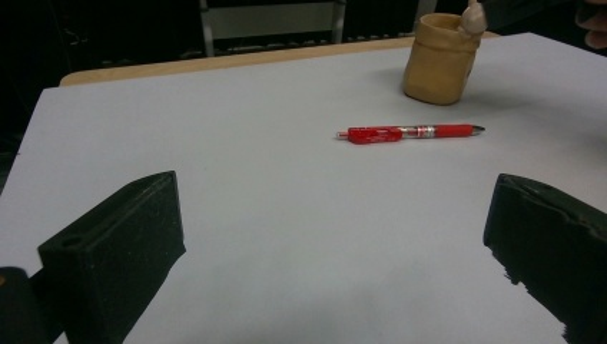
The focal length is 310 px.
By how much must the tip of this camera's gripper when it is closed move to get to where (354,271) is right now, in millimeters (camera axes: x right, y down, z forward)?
(21, 52, 72)

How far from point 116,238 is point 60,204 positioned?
0.20m

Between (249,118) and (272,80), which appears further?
(272,80)

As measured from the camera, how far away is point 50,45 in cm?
110.3

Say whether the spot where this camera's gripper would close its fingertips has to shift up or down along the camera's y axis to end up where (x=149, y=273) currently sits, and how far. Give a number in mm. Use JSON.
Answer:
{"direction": "down", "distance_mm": 17}

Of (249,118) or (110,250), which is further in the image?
(249,118)

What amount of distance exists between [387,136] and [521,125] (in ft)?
0.53

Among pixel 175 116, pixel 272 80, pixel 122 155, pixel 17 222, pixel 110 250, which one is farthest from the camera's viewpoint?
pixel 272 80

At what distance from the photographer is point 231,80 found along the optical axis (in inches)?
14.80

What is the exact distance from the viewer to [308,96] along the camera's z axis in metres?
0.35

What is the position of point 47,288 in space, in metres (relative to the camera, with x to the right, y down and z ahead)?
(-0.049, 0.022, 0.059)

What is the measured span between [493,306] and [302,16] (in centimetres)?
186.5

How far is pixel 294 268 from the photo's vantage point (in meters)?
0.18

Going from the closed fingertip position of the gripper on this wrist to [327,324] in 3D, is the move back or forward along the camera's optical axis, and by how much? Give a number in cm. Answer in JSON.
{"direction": "forward", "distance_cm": 4.7}

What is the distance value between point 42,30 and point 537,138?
1.45 metres

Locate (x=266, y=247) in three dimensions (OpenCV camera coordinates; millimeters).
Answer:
(-23, 47, 196)

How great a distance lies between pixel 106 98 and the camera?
0.33m

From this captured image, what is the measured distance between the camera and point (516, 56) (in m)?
0.50

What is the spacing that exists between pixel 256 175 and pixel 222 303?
10.6cm

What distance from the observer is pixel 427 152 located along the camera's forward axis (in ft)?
0.93

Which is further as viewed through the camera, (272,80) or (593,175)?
(272,80)

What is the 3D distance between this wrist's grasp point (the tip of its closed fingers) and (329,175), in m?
0.14

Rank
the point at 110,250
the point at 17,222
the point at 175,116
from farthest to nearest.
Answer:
the point at 175,116
the point at 17,222
the point at 110,250

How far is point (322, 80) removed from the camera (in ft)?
1.27

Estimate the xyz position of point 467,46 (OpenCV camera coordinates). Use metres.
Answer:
(0.168, -0.129, 0.317)

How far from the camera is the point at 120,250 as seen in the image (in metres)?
0.07

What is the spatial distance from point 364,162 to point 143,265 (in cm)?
21.5
